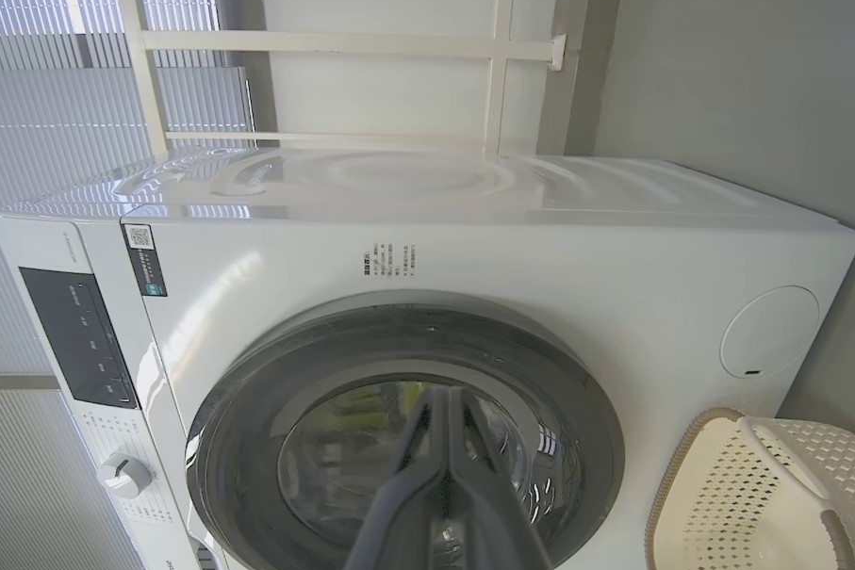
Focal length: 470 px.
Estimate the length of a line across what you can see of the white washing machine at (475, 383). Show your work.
Actual size ≈ 74.7 cm
Opposite edges: (60, 383), (791, 383)
Apparent size = 791 - 60 = 731 px
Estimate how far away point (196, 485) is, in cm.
46.5
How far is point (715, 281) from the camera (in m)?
0.417
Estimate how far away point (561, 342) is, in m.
0.412
